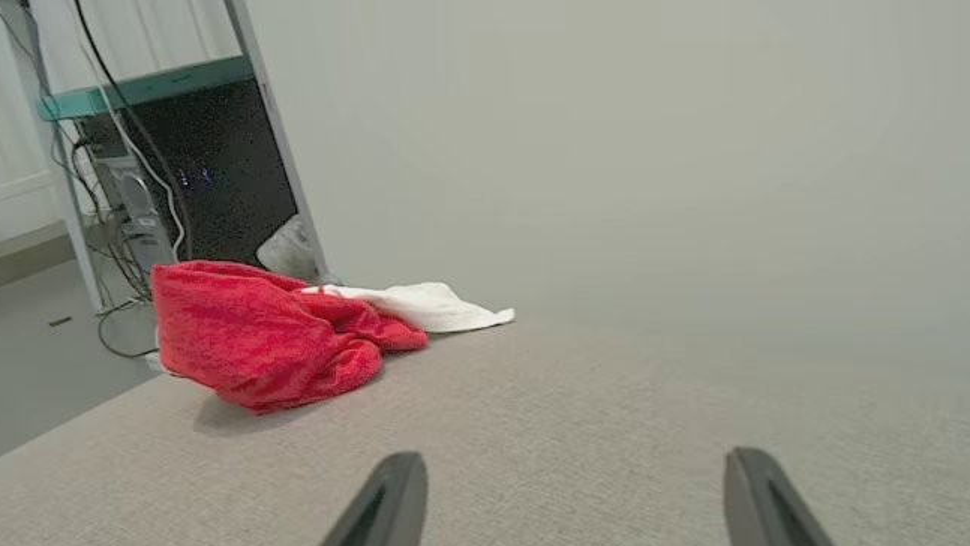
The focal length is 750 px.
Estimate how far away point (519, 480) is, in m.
0.33
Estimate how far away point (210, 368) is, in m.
0.40
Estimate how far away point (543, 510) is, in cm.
31.1
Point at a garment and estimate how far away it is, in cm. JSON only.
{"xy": [282, 345], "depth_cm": 41.0}
